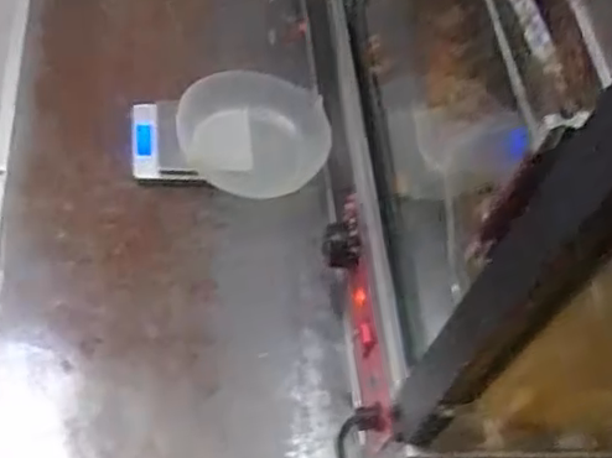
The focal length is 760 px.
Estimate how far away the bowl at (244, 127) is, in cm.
79.3
